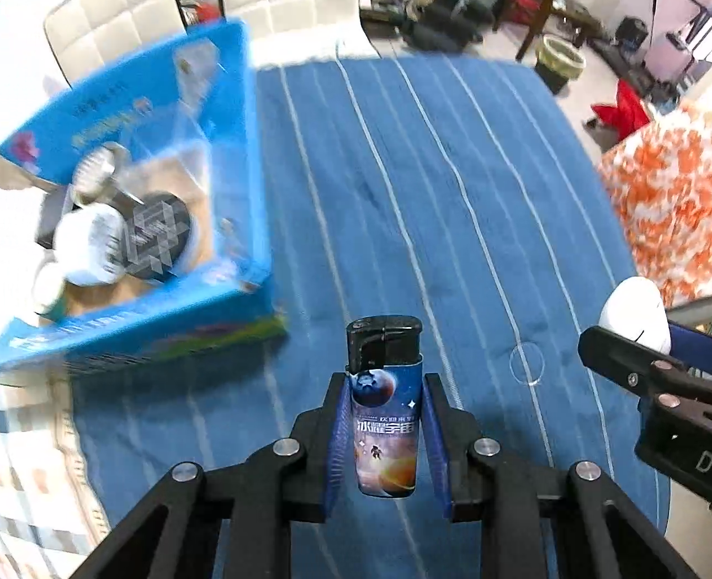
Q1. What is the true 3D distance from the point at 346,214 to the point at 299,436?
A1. roughly 0.214 meters

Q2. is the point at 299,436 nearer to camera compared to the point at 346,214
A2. yes

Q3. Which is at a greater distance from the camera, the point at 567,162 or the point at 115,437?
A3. the point at 567,162

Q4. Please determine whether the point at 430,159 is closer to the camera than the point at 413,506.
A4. no

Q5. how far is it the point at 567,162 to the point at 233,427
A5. roughly 0.415 meters

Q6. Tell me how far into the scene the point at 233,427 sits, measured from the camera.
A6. roughly 0.224 meters

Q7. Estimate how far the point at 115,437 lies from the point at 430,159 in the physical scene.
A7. roughly 0.376 meters

